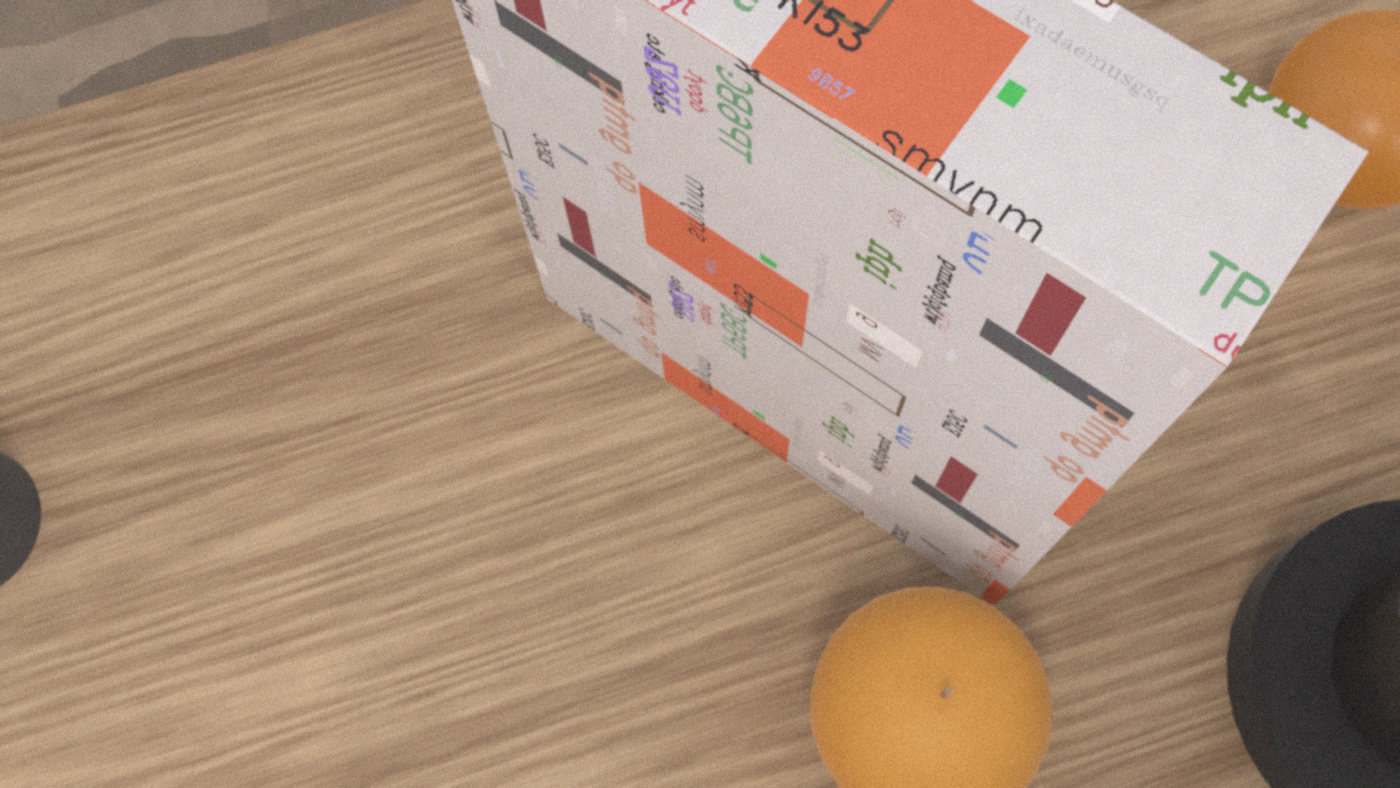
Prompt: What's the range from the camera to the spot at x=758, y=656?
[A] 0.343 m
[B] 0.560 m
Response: [B]

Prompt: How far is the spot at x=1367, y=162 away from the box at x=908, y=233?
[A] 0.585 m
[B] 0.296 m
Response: [B]

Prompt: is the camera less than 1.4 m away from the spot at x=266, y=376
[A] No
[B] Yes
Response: [B]

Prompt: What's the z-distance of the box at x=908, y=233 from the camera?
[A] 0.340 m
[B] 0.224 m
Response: [A]

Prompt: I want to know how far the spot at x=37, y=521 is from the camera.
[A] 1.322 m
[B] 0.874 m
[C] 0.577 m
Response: [C]

